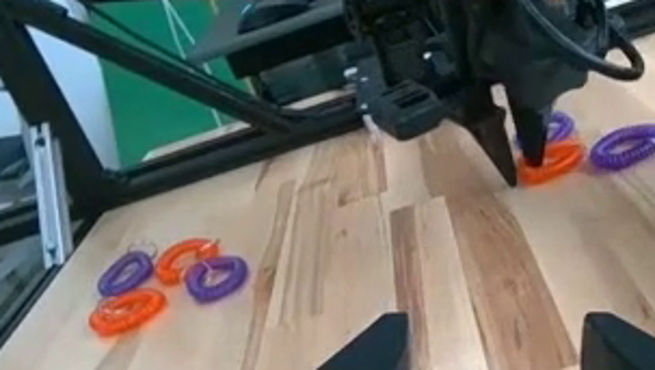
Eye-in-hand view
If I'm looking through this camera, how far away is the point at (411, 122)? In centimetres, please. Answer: About 45 cm
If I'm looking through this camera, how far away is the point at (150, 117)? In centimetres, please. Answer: About 292 cm
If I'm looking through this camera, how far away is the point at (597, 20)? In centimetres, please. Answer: About 40 cm
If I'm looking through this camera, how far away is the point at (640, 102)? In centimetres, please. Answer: About 55 cm
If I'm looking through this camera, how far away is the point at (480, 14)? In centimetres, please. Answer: About 42 cm
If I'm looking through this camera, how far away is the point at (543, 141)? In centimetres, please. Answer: About 49 cm
